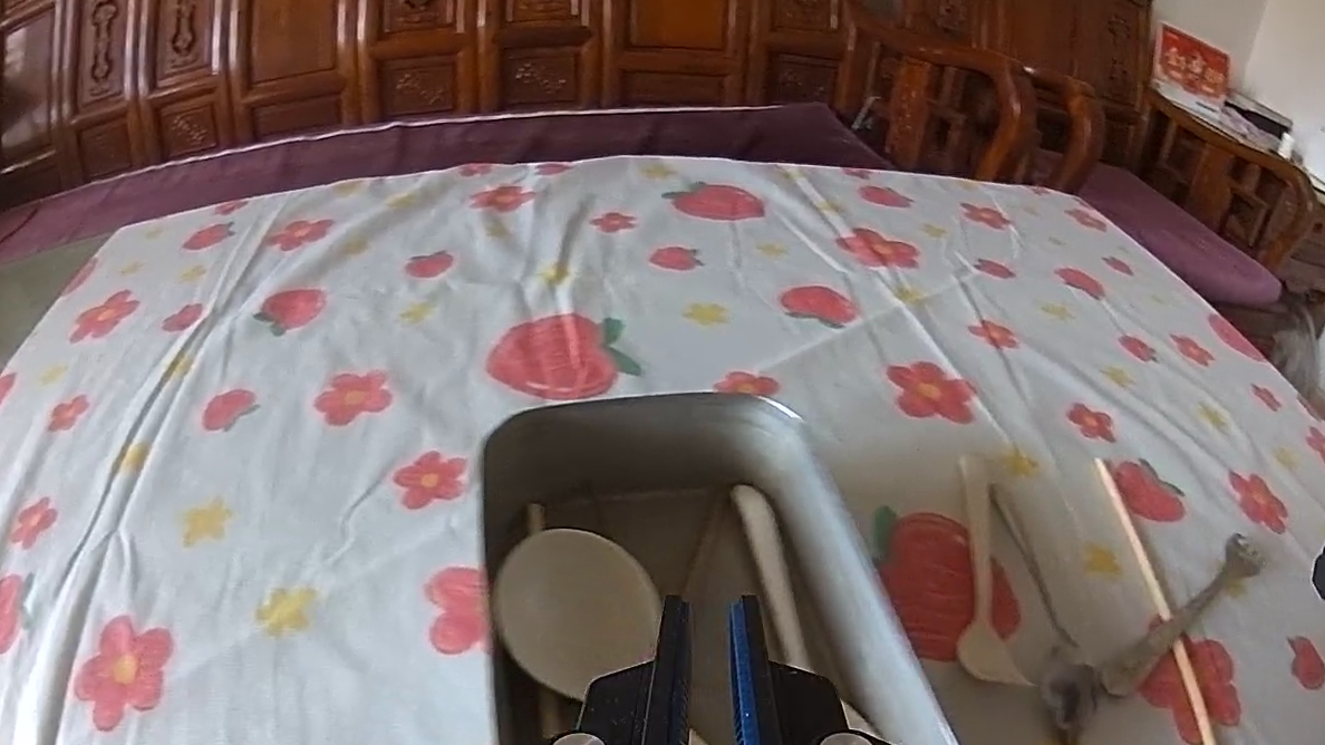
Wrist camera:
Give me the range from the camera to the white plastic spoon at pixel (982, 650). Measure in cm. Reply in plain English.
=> The white plastic spoon at pixel (982, 650) has a depth from the camera of 25.3 centimetres.
